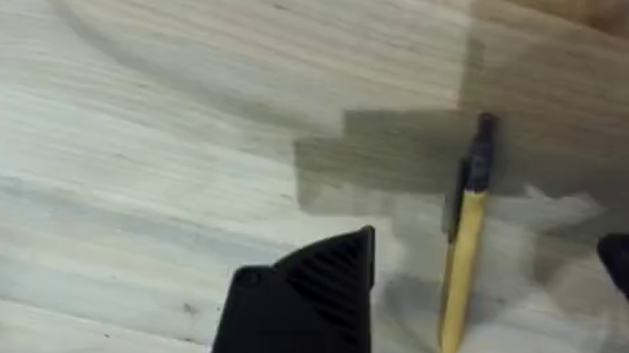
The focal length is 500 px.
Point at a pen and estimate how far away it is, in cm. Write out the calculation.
Pixel: (466, 205)
Opposite edges: (446, 232), (479, 237)
Span in pixels = sqrt((479 - 446)^2 + (237 - 232)^2) = 33 px
Actual span ≈ 1.6 cm
Depth = focal length * actual span / span in pixels = 500 * 1.6 / 33 = 24.2 cm
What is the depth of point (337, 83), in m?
0.209
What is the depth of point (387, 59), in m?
0.203
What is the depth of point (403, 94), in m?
0.210
